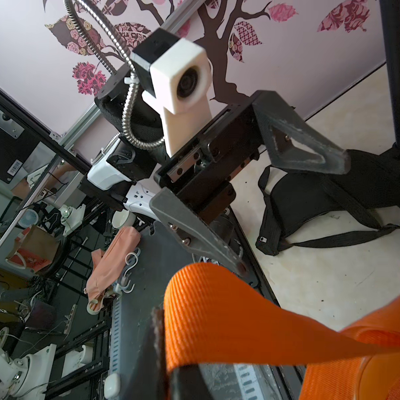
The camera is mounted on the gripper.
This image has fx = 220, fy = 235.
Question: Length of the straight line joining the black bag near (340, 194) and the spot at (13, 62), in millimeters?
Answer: Around 788 mm.

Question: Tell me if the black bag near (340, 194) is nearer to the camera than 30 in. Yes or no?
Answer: Yes.

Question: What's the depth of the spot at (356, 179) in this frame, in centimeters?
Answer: Around 50.3 cm.

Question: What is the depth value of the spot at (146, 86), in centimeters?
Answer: Around 16.0 cm.

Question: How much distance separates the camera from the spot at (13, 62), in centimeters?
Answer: Around 47.3 cm.

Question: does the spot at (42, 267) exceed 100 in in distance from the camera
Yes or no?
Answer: No.

